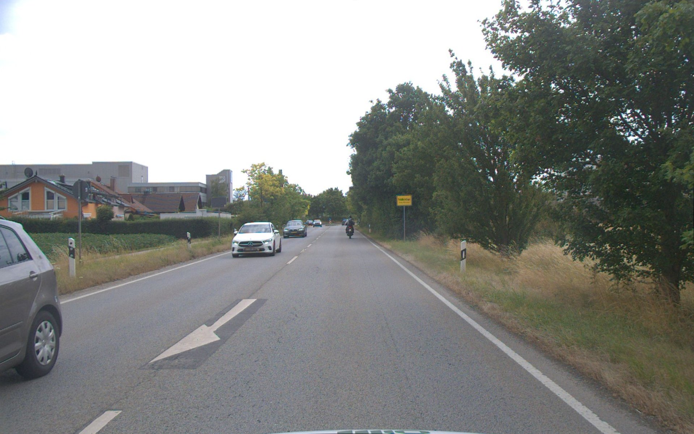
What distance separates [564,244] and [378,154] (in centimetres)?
3085

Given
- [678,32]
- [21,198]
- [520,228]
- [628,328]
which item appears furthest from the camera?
[21,198]

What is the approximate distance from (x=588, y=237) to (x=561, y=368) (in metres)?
4.28

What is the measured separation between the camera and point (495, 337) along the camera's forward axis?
7544 millimetres

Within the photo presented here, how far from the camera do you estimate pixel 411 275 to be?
1575cm

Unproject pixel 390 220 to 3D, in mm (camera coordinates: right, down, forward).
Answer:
(2809, 517, 43043)

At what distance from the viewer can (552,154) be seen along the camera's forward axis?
36.4 ft

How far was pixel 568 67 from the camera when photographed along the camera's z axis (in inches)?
337

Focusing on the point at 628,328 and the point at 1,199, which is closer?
the point at 628,328

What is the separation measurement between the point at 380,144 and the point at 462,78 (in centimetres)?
2303

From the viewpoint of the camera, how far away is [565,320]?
7.63 m

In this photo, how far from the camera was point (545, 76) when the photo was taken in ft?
31.4

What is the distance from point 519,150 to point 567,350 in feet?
18.4

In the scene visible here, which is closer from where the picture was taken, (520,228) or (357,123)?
(520,228)

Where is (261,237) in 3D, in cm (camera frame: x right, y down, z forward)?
(-391, 99, 2502)

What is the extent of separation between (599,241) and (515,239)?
1010cm

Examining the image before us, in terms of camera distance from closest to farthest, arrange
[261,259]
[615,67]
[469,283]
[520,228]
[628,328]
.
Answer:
[628,328], [615,67], [469,283], [520,228], [261,259]

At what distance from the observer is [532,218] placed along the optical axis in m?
19.8

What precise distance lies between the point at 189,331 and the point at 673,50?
665cm

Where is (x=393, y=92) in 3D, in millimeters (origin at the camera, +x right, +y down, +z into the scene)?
(3145, -8963, 45333)

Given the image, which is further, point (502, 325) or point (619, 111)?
point (619, 111)

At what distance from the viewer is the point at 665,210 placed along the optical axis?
8536 millimetres

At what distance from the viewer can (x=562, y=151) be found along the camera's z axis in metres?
10.0
